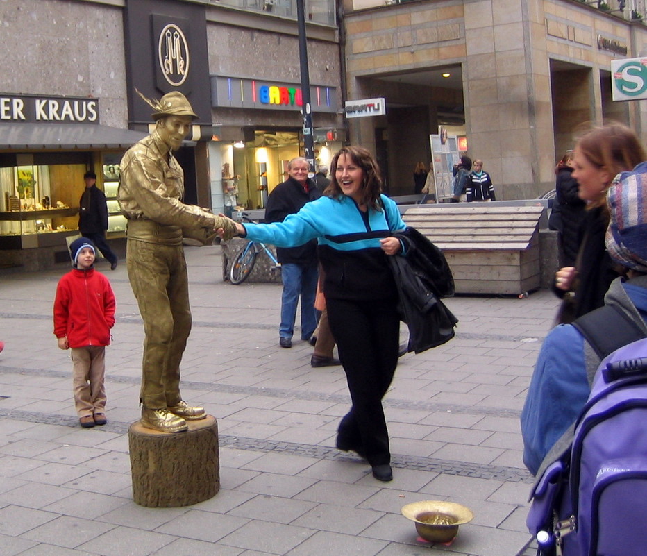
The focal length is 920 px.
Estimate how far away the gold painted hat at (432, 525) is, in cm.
419.5
